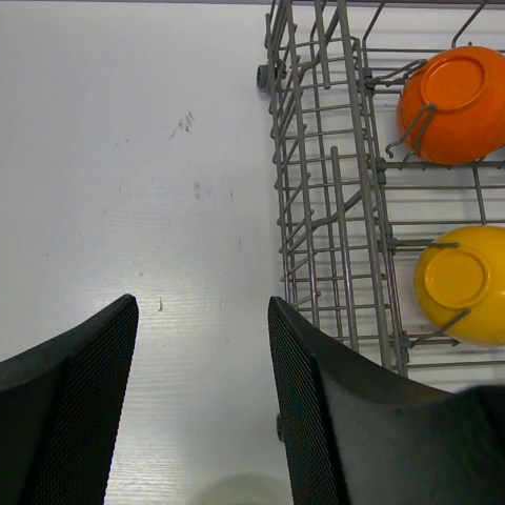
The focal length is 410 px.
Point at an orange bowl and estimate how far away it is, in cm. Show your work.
Position in the image: (475, 84)
Edges: (427, 61), (496, 149)
Span in the image = √((496 - 427)² + (149 - 61)²) = 112 px
Physical span ≈ 10.5 cm
Distance from the camera = focal length · physical span / span in the image = 410 · 10.5 / 112 = 38.4 cm
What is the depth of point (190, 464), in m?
0.397
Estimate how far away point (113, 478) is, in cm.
39.2
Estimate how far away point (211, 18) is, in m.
0.517
